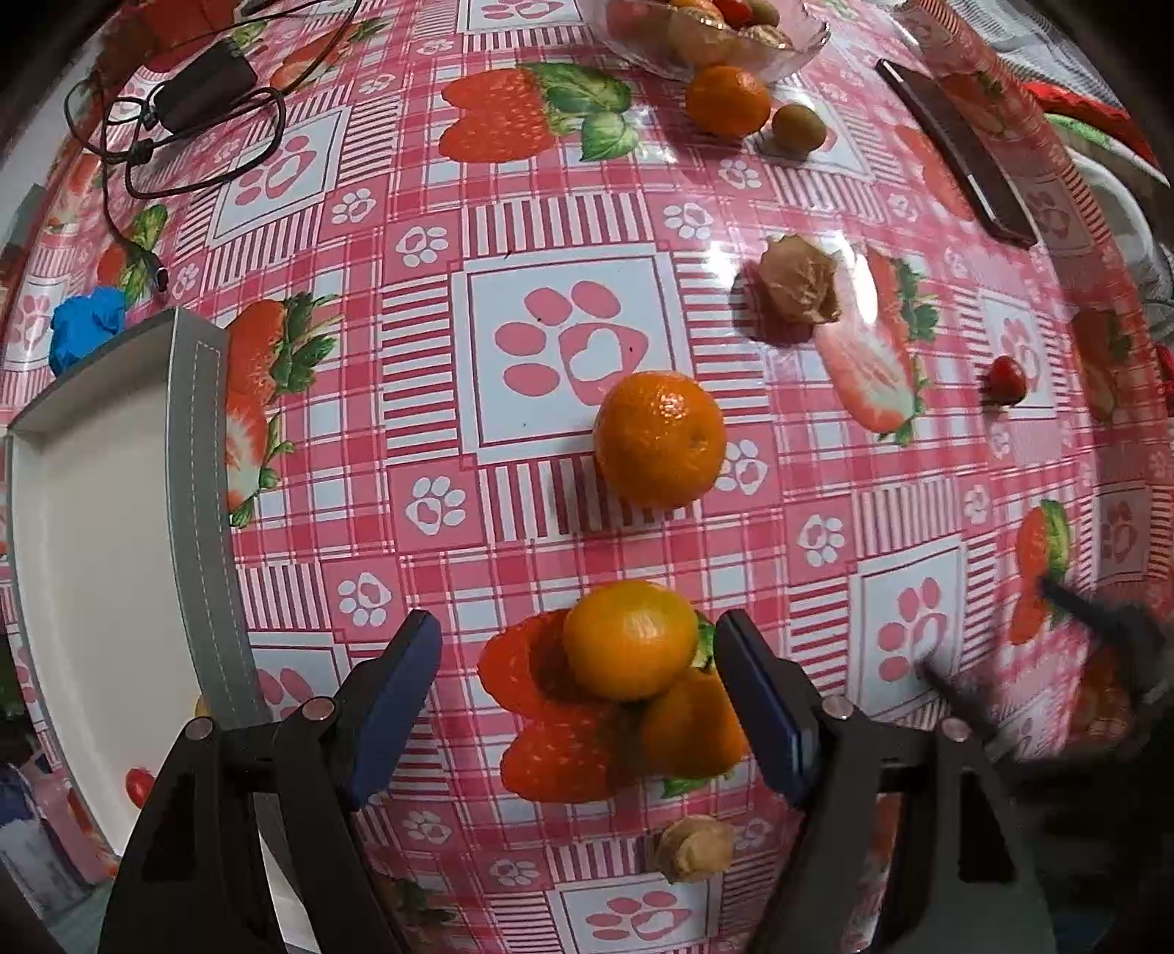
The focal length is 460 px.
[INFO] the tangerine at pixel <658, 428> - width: 1.4 inches
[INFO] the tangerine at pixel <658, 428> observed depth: 4.3 inches
